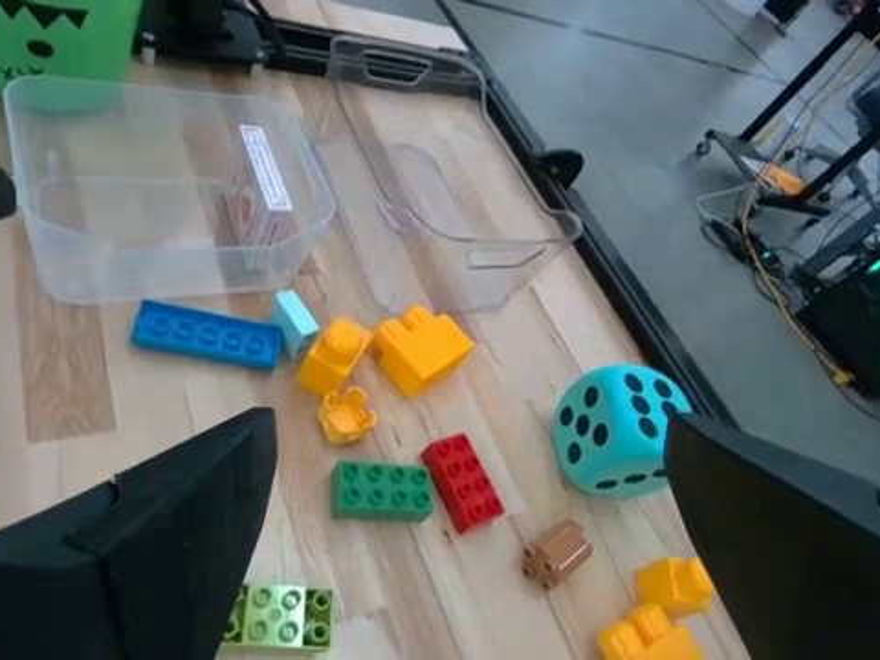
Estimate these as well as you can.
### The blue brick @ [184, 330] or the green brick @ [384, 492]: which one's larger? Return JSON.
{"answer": "blue brick"}

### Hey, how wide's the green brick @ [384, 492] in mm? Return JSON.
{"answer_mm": 35}

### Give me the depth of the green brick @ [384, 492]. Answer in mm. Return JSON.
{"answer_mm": 388}

